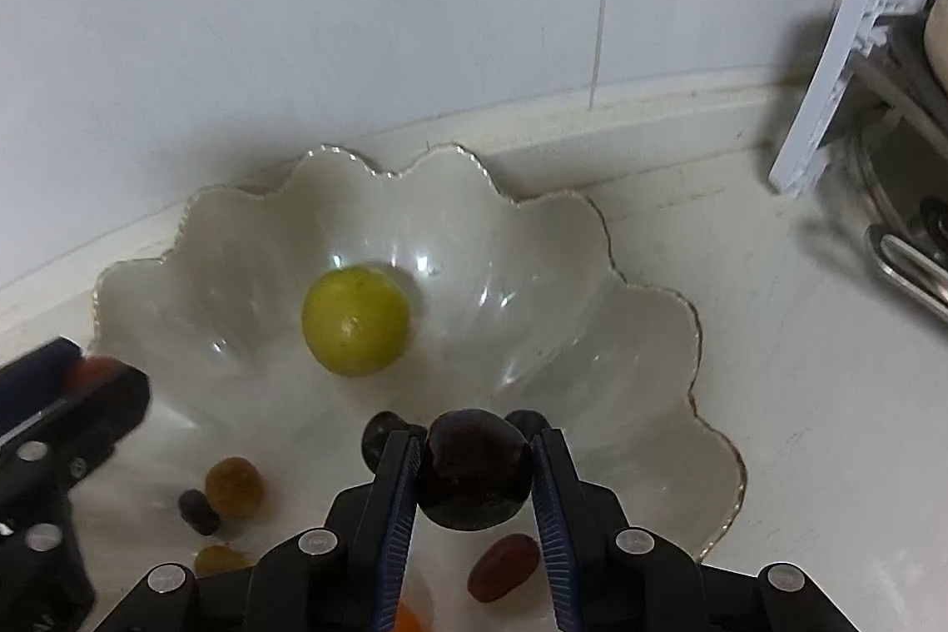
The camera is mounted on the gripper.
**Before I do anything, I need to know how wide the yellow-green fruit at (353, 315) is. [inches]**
1.9 inches

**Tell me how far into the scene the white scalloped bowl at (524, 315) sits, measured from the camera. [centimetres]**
22.4 centimetres

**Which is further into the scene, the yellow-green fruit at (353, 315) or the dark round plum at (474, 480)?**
the yellow-green fruit

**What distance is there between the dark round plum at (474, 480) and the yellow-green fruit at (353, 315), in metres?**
0.119 metres

